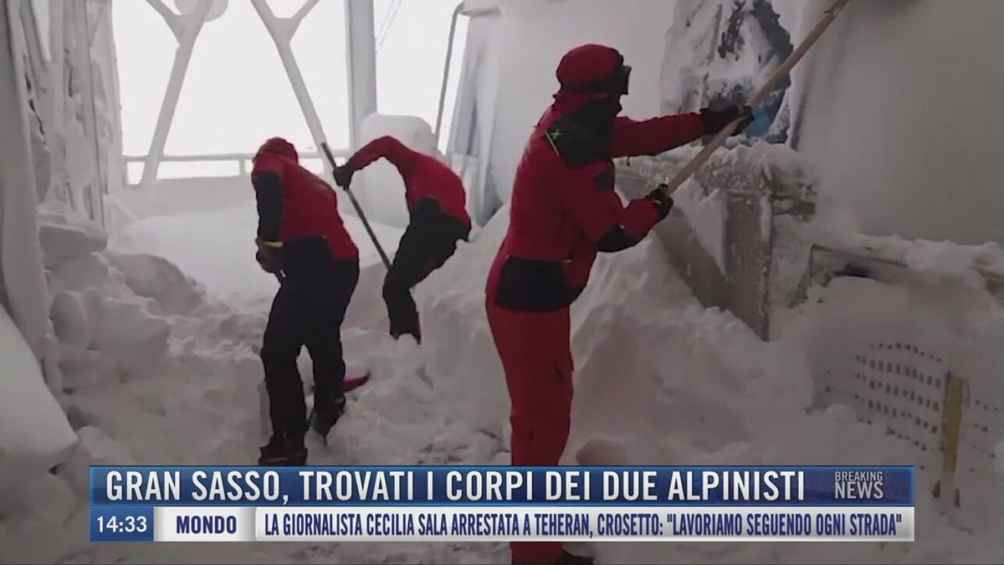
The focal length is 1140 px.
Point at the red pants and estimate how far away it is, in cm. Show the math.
Position in the image: (535, 395)
Endpoints: (531, 313), (543, 562)
Span in pixels = sqrt((543 - 531)^2 + (562 - 313)^2) = 249 px
Actual span ≈ 92.7 cm
Depth = focal length * actual span / span in pixels = 1140 * 92.7 / 249 = 424.4 cm
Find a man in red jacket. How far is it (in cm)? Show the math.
Position in the image: (302, 298)
Endpoints: (290, 144), (305, 460)
Span in pixels = sqrt((305 - 290)^2 + (460 - 144)^2) = 316 px
Actual span ≈ 137.9 cm
Depth = focal length * actual span / span in pixels = 1140 * 137.9 / 316 = 497.5 cm
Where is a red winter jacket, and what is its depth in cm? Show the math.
Position in the image: (574, 204)
Endpoints: (504, 306), (631, 120)
Span in pixels = sqrt((631 - 504)^2 + (306 - 120)^2) = 225 px
Actual span ≈ 83.0 cm
Depth = focal length * actual span / span in pixels = 1140 * 83.0 / 225 = 420.5 cm
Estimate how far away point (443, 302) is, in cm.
569.3
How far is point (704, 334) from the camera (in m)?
4.583
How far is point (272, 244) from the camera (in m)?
4.918
